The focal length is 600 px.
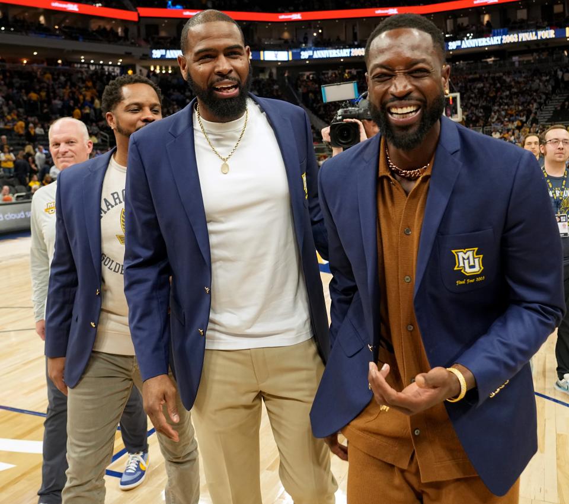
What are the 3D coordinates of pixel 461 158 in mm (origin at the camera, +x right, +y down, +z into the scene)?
(414, -220, 1411)

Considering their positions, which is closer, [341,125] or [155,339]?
[155,339]

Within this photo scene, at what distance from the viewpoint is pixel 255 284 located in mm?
1870

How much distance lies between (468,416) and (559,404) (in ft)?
9.77

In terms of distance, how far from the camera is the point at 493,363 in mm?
1316

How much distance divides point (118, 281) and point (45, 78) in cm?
2370

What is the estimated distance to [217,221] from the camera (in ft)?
6.12

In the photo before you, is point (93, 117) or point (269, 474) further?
point (93, 117)

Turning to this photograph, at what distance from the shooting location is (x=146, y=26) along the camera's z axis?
105 feet

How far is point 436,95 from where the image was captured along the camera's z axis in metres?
1.44

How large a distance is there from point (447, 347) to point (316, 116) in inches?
1168

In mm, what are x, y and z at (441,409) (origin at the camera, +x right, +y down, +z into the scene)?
(384, 386, 1479)

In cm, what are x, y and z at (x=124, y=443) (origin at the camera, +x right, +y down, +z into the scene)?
(-89, 107, 337)

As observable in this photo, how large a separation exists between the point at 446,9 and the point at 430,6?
0.99 m

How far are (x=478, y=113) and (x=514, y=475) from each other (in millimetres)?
29382

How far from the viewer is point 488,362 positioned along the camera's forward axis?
1.32 metres

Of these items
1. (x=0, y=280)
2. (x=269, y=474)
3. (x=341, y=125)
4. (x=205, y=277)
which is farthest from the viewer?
(x=0, y=280)

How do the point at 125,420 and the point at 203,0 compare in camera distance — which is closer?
the point at 125,420

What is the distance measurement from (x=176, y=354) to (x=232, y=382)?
0.20 m

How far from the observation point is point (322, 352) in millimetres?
1978

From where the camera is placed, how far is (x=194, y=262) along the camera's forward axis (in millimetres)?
1846

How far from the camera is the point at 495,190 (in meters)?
1.34

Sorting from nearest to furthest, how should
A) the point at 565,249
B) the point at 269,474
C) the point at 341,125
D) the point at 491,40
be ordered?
the point at 341,125 < the point at 269,474 < the point at 565,249 < the point at 491,40
